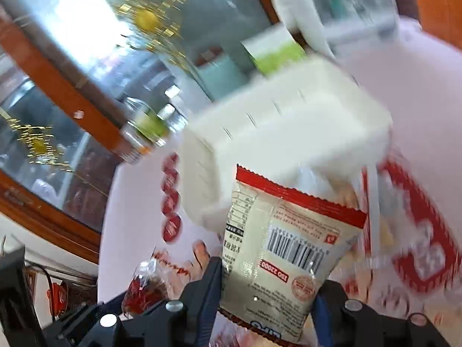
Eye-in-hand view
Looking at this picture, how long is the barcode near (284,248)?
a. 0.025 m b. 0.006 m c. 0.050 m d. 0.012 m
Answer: a
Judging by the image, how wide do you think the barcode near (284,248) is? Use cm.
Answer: 1.1 cm
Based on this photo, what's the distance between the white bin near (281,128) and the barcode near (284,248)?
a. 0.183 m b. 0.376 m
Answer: b
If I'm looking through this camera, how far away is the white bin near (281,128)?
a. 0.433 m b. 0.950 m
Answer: a
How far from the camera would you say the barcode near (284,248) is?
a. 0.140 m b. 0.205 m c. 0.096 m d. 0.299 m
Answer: c
